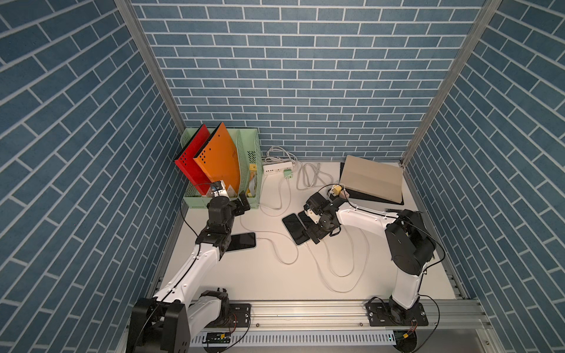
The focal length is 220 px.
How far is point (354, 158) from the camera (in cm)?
123.7
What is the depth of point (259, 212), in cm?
103.1
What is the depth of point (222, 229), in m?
0.637
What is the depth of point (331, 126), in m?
1.093
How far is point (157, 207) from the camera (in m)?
0.901
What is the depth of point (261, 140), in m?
1.165
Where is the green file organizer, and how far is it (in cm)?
(187, 135), 100.2 cm
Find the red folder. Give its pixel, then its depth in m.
(186, 160), 0.840 m
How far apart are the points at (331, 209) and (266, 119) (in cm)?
60.6
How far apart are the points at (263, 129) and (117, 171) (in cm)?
62.7
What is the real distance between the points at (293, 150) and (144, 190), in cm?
71.5
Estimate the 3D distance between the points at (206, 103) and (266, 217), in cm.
59.6
